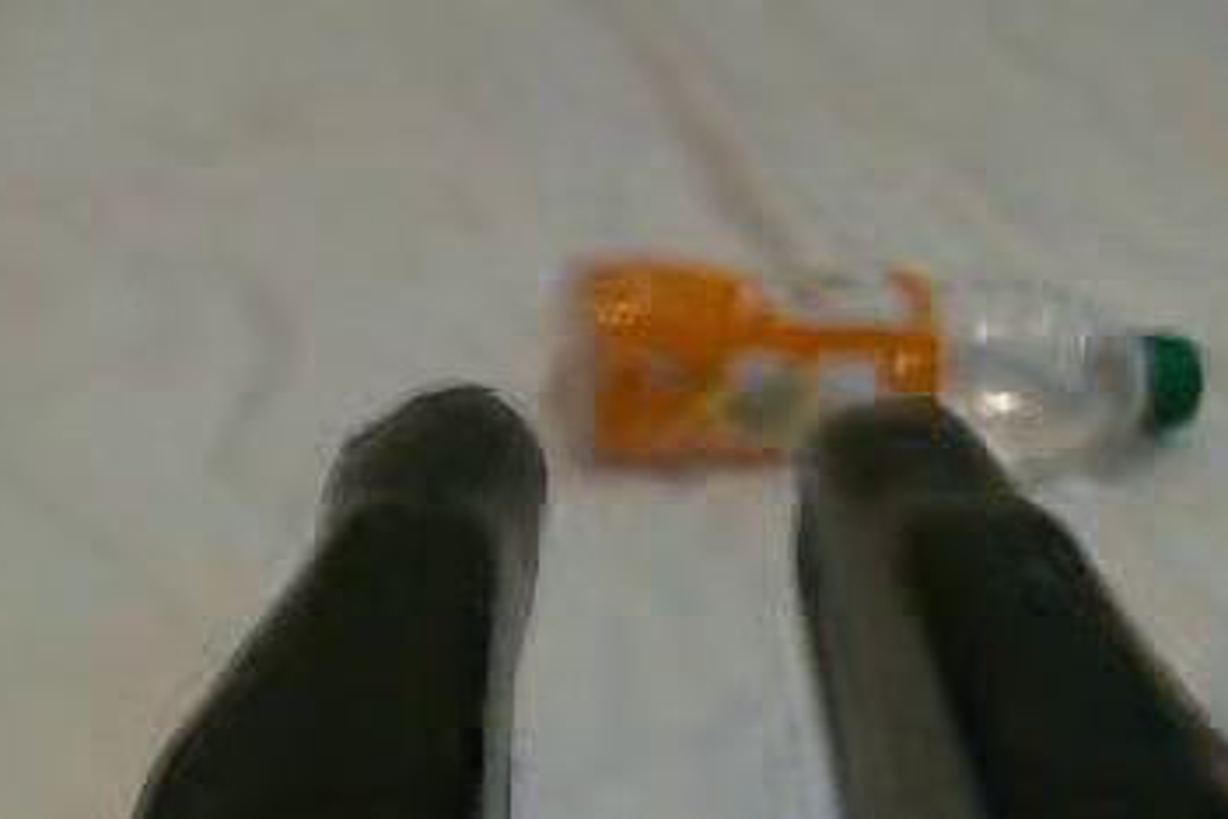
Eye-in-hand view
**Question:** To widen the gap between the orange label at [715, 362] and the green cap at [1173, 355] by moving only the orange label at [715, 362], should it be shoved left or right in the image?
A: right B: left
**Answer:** B

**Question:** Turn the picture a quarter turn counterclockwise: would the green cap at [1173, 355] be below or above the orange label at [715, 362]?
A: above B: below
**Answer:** A

